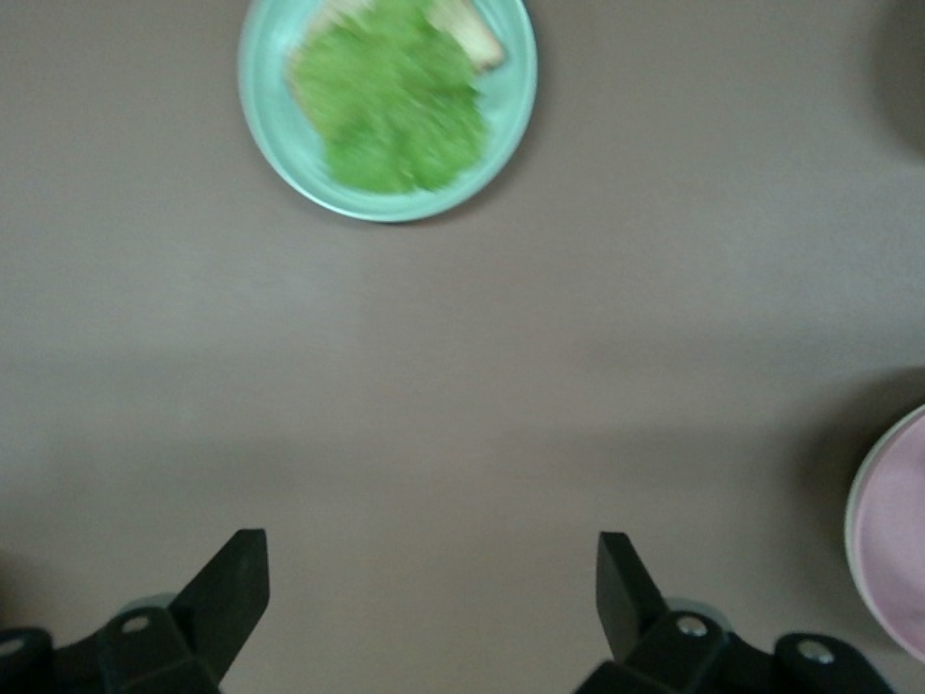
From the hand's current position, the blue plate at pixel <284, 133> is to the left.
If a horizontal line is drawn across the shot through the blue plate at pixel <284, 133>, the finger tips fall below it.
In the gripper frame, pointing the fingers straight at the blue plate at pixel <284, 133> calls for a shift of 117 mm to the left and 194 mm up.
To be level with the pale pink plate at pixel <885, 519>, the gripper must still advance 199 mm.
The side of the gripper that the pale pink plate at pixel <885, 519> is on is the right.
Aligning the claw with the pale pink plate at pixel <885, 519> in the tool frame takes 287 mm to the right and 66 mm down.
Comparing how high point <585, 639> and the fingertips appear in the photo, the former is lower.
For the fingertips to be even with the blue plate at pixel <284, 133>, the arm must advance 240 mm.
